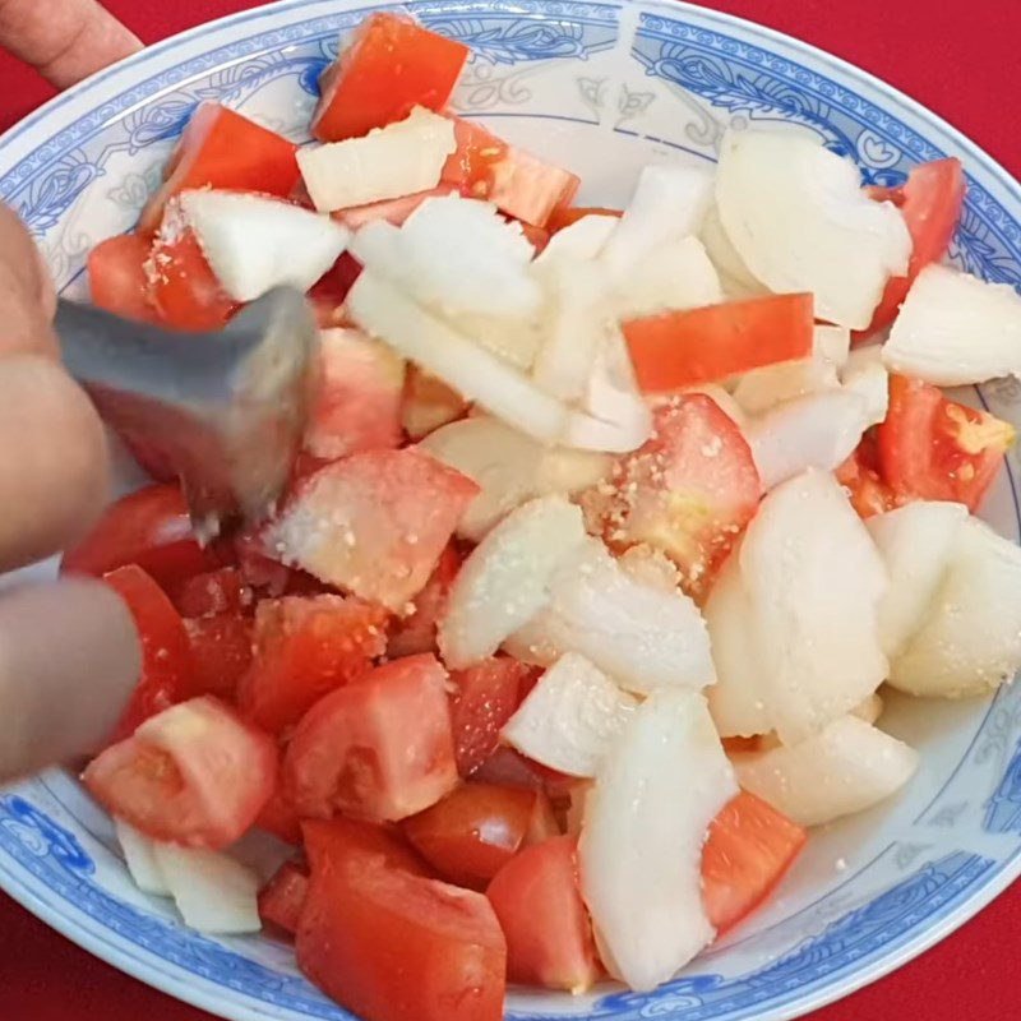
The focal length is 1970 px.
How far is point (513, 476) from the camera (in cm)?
42.3
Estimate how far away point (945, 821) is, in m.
0.39
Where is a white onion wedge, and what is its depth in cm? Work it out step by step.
Location: (652, 839)
Edges: (632, 987), (673, 691)
Span in pixels = √((673 - 632)² + (987 - 691)²) = 299 px
True span ≈ 5.7 cm
Distance from the camera = focal length × true span / span in pixels = 1970 × 5.7 / 299 = 37.6 cm
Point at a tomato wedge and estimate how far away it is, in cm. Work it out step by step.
Location: (683, 490)
Edges: (665, 551), (711, 398)
Span in pixels = √((711 - 665)² + (551 - 398)²) = 160 px
True span ≈ 3.4 cm
Distance from the camera = focal length × true span / span in pixels = 1970 × 3.4 / 160 = 41.9 cm
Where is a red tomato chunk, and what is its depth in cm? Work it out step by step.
Location: (186, 775)
Edges: (87, 785), (276, 765)
Span in pixels = √((276 - 87)² + (785 - 765)²) = 190 px
True span ≈ 3.7 cm
Distance from the camera = focal length × true span / span in pixels = 1970 × 3.7 / 190 = 38.4 cm
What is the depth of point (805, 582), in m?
0.40
